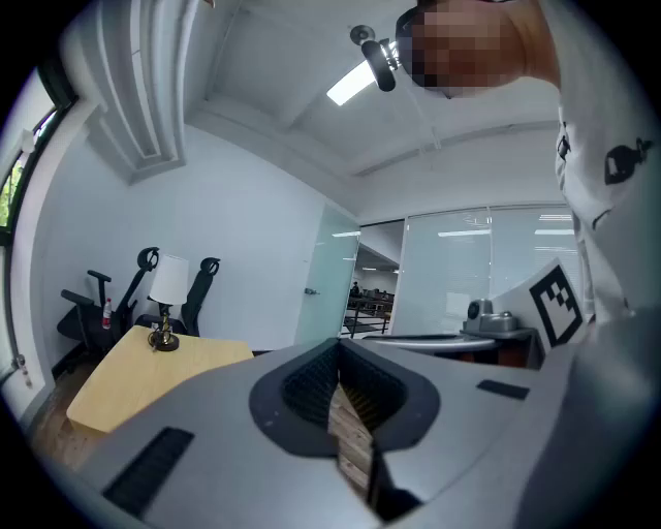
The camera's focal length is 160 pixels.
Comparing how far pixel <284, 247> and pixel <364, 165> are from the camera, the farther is pixel <364, 165>.
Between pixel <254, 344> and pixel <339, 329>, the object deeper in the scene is pixel <339, 329>.
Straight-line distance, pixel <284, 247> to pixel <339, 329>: 1.6 m.
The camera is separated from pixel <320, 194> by 2.3 m.
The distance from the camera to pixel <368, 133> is 2.0 m.
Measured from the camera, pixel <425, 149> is 1.9 m away.
